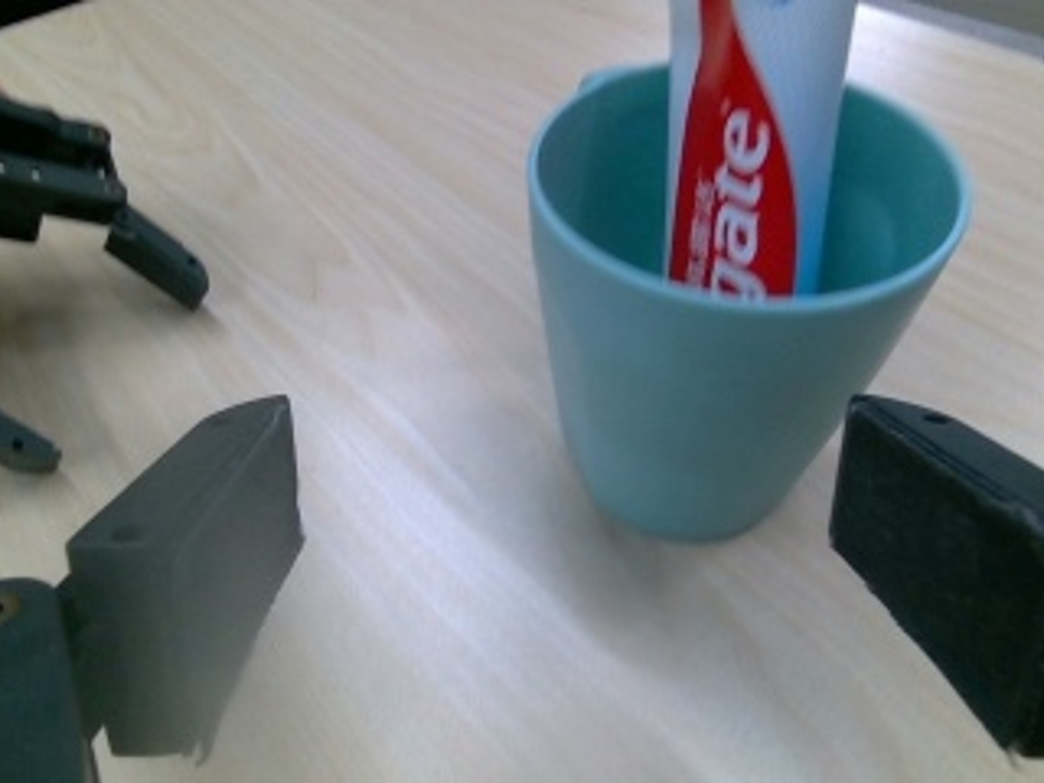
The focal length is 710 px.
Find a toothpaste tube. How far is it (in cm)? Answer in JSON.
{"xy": [758, 50], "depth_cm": 13.5}
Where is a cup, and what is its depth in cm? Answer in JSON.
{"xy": [706, 383], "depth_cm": 13.8}
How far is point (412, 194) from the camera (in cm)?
31.7
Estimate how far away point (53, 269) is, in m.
0.30
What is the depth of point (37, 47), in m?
0.45
